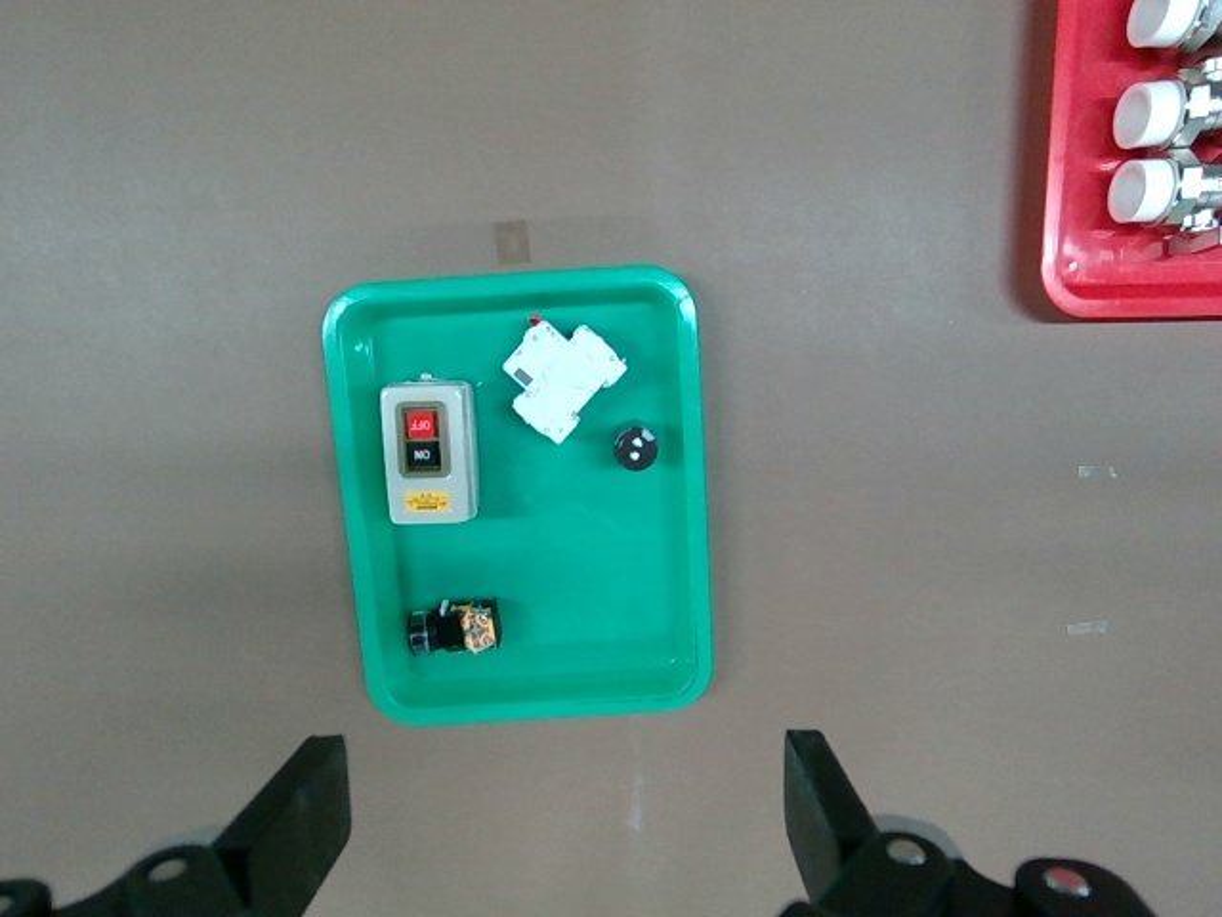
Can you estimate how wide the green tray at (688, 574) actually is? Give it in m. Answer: 0.261 m
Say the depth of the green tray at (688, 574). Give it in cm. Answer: 54.6 cm
